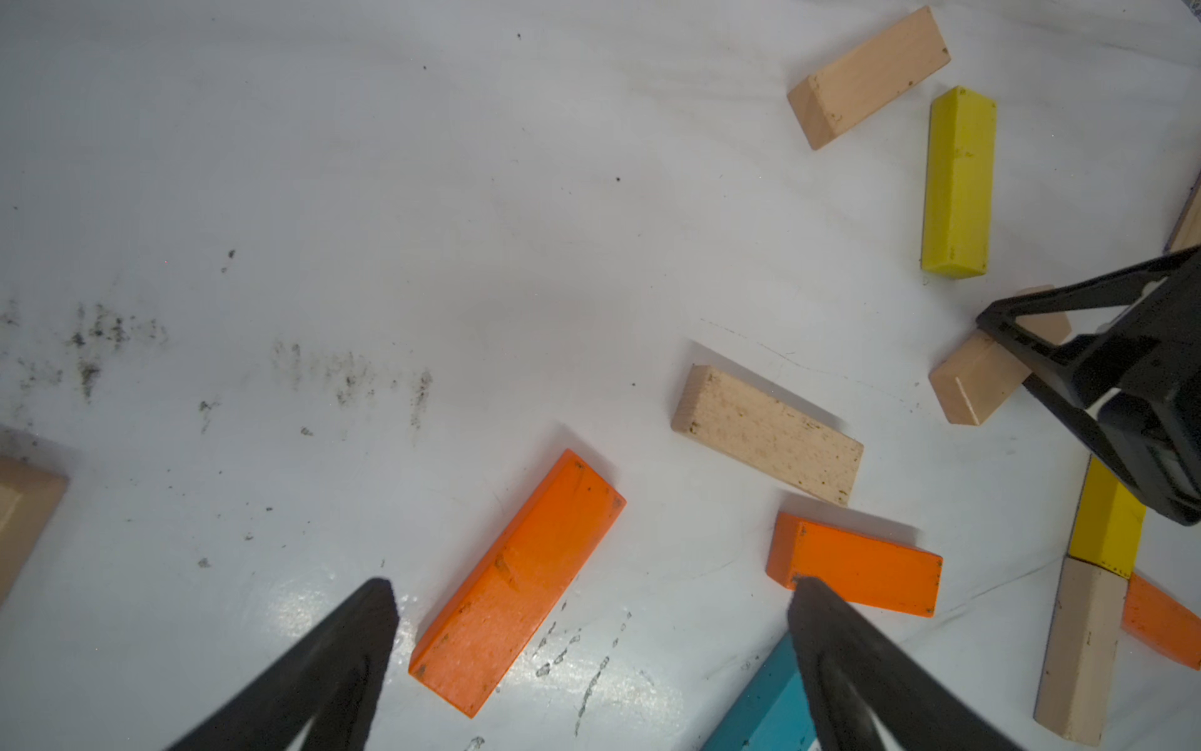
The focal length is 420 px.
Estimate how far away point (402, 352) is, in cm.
15.6
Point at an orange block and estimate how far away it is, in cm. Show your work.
Pixel: (473, 643)
Edge pixels: (483, 557), (552, 608)
Size in the image = √((552 − 483)² + (608 − 557)²) = 86 px
True size ≈ 3.1 cm
Depth = focal length × true size ÷ size in the image = 420 × 3.1 ÷ 86 = 15.1 cm
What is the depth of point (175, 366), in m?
0.138
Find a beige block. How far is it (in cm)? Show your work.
Pixel: (727, 415)
Edge pixels: (755, 467), (784, 404)
Size in the image = √((784 − 755)² + (467 − 404)²) = 69 px
True size ≈ 2.9 cm
Depth = focal length × true size ÷ size in the image = 420 × 2.9 ÷ 69 = 17.7 cm
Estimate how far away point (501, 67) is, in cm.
16.8
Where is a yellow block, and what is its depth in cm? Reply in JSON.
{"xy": [957, 163], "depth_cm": 21.4}
